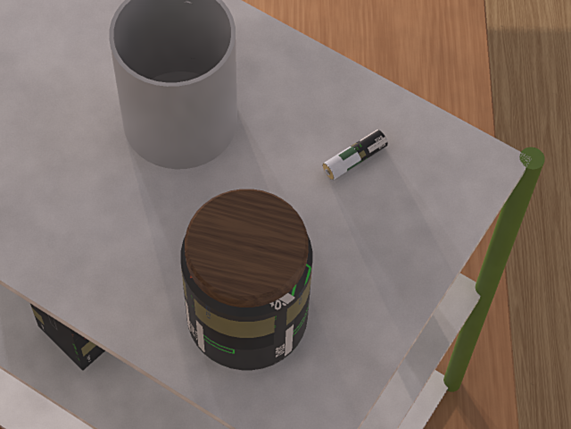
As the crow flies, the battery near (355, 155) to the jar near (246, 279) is 197 millimeters.
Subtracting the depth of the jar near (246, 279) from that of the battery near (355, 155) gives 162 millimeters.
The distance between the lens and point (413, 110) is 1050 millimeters.
